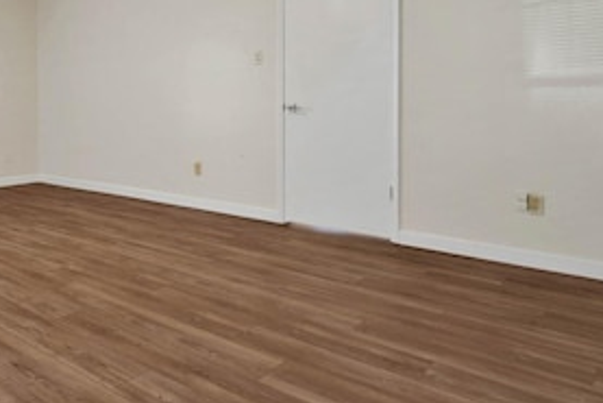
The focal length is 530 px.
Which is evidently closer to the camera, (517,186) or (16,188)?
(517,186)

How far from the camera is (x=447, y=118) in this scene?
3.78m

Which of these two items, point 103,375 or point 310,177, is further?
point 310,177

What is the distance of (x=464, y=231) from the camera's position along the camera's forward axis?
152 inches

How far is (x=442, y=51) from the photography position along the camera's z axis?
12.2 ft

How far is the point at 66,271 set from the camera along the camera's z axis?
298 cm

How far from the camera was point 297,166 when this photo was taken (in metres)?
4.41

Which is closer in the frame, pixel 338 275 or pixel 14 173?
pixel 338 275

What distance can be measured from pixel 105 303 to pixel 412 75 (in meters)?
2.53

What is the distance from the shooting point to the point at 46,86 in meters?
5.81

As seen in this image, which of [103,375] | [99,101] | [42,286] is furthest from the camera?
[99,101]

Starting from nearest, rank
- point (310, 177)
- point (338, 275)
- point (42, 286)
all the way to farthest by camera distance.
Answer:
1. point (42, 286)
2. point (338, 275)
3. point (310, 177)

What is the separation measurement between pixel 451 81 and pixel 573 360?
6.13ft

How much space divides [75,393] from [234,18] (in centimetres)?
353

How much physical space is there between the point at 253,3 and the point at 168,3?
100 centimetres

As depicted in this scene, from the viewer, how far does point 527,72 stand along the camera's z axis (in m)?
3.51

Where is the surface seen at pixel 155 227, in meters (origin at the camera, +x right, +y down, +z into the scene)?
(-1.18, 0.20, 4.13)

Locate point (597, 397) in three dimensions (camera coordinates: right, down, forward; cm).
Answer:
(93, 62, 220)

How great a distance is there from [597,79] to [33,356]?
3.25 m

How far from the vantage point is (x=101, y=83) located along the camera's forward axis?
5.39 m

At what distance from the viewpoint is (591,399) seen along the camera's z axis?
2184 mm

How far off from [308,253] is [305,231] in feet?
1.98

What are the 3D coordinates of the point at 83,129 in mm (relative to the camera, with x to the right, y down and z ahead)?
(-2494, -808, 5601)
